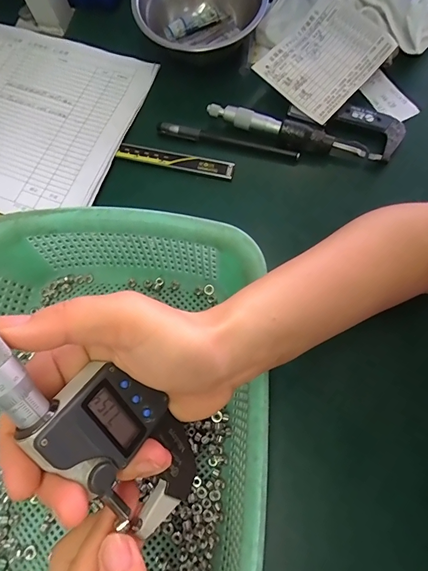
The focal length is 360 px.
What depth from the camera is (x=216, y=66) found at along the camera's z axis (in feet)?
1.239

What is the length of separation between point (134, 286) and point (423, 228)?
225mm

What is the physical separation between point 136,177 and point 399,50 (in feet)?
0.924

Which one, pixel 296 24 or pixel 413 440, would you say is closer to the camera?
pixel 413 440

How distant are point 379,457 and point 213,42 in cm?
41.6

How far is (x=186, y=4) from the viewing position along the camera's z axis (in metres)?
0.367

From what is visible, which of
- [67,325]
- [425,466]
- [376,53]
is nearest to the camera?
[67,325]

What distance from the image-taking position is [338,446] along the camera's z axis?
297 millimetres

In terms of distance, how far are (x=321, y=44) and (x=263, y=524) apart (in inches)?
15.73

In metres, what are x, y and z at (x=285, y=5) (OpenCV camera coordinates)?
(0.072, -0.282, 0.365)

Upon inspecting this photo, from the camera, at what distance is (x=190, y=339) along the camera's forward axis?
159mm

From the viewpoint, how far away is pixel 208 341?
0.539ft

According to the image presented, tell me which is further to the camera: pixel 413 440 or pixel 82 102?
pixel 82 102

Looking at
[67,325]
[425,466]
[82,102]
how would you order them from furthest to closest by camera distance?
1. [82,102]
2. [425,466]
3. [67,325]

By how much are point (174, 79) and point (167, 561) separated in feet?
1.414

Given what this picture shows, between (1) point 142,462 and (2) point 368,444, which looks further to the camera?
(2) point 368,444

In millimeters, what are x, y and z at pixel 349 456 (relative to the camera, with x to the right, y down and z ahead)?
(110, 139, 294)

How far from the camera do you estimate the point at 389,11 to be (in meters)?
0.339

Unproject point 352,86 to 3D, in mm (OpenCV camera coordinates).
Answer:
(130, -185, 338)

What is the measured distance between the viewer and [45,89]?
374 millimetres

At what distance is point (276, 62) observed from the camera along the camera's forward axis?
343 millimetres

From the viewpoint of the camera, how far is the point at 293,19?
14.08 inches

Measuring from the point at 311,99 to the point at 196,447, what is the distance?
1.061 feet
